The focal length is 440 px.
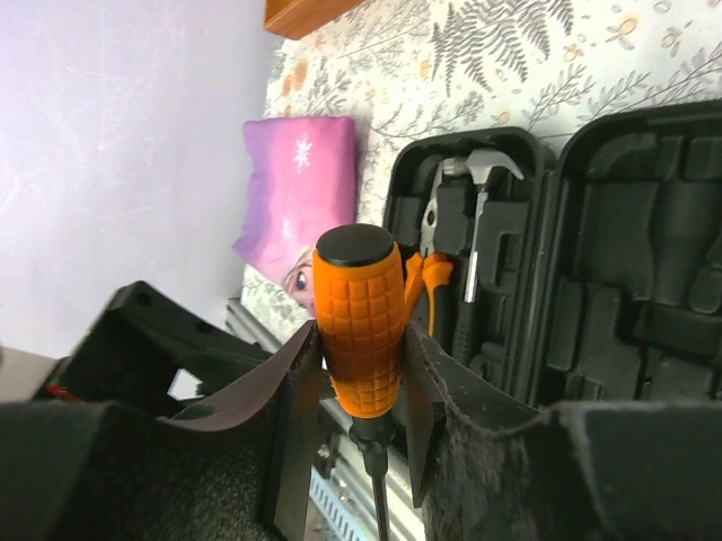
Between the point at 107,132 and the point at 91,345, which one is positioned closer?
the point at 91,345

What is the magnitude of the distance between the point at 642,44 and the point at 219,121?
602 millimetres

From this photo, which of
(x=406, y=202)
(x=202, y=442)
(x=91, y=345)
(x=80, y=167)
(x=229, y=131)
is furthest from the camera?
(x=229, y=131)

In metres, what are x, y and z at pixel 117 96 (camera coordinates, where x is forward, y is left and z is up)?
(0.610, 0.345, 0.251)

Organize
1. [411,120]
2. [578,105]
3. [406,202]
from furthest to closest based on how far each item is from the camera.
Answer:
[411,120] > [406,202] > [578,105]

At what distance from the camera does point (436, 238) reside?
0.332 meters

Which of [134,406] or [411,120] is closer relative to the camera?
[134,406]

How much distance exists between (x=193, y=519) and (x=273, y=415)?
4.3 centimetres

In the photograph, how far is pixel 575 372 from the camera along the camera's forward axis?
24.4 cm

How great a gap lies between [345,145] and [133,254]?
1.425 feet

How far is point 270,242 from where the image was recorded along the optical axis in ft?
1.855

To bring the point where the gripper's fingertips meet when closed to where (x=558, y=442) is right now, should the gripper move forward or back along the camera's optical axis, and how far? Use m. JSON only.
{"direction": "back", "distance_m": 0.116}

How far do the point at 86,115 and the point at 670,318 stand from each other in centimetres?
69.8

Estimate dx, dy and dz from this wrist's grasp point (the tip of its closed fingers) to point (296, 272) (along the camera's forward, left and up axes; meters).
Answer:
(0.344, 0.076, 0.022)

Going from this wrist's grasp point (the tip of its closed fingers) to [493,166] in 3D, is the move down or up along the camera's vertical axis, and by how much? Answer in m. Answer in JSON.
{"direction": "up", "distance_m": 0.091}

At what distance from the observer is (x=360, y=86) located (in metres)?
0.464

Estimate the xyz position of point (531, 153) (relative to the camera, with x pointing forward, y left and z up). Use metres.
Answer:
(0.262, -0.099, 0.073)

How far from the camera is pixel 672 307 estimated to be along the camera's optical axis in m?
0.216

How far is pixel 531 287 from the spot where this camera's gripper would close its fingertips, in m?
0.150

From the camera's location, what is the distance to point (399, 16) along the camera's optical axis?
1.353 feet

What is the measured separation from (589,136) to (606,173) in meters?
0.025

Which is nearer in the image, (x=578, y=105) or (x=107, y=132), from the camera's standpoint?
(x=578, y=105)

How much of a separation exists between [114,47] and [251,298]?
397mm

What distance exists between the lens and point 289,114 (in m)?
0.603

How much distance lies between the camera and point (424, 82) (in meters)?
0.383

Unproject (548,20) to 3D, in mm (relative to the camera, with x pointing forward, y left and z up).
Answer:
(286, -120, 167)

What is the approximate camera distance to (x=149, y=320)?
0.214 meters
